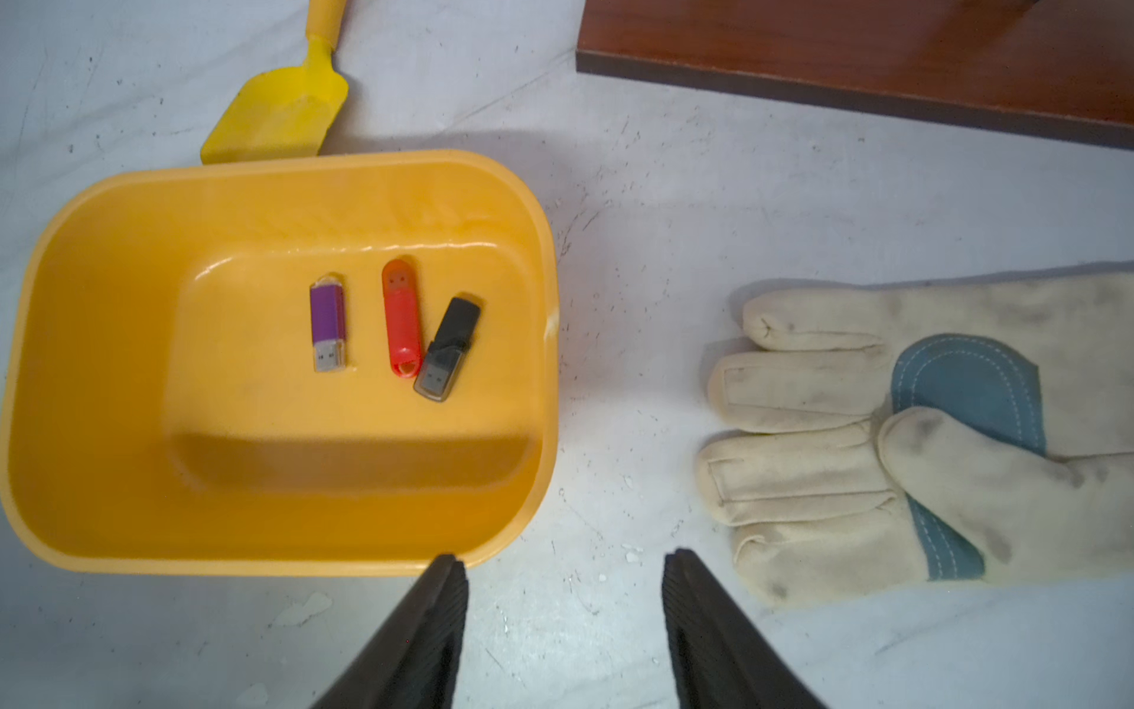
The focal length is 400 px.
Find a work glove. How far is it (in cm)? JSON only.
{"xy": [939, 407], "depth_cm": 20.1}
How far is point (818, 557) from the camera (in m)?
0.190
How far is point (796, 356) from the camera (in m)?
0.205
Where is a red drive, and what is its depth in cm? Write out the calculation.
Pixel: (399, 284)
Endpoints: (396, 259), (408, 377)
Size in the image = sqrt((408 - 396)^2 + (377 - 259)^2) = 119 px
Actual size: about 6.5 cm
Depth = focal length * actual size / size in the image = 400 * 6.5 / 119 = 21.8 cm
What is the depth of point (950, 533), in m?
0.191
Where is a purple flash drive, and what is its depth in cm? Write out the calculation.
Pixel: (328, 314)
Endpoints: (325, 277), (330, 371)
Size in the image = sqrt((330 - 325)^2 + (371 - 277)^2) = 94 px
Actual size: about 5.3 cm
Depth = focal length * actual size / size in the image = 400 * 5.3 / 94 = 22.6 cm
